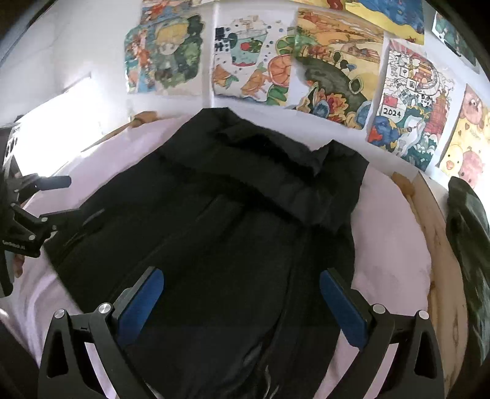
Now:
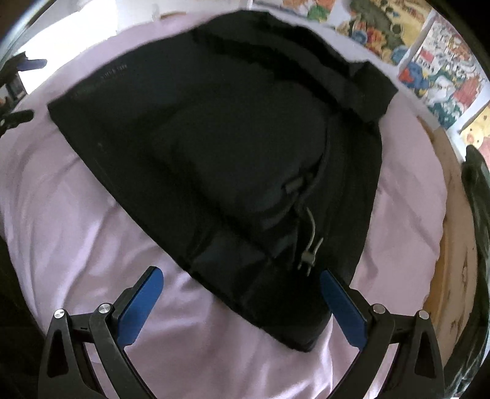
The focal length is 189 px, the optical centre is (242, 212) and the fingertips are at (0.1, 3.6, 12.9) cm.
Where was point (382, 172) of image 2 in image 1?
[354, 283]
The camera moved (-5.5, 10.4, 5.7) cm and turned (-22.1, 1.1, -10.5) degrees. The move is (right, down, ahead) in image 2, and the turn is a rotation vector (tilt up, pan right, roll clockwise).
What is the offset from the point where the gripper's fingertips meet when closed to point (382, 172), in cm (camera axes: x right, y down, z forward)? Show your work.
Same point in image 1: (354, 283)
Lens distortion: too large to triangulate
Depth ≈ 21.4 cm
Right of the camera ≈ 20.3 cm
Down from the camera ≈ -5.8 cm
Offset = (right, down, depth) - fingertips = (20.3, -5.8, 21.4) - (0.1, 3.6, 12.9) = (20.2, -9.4, 8.5) cm
Would closing now pinch that exact spot? no
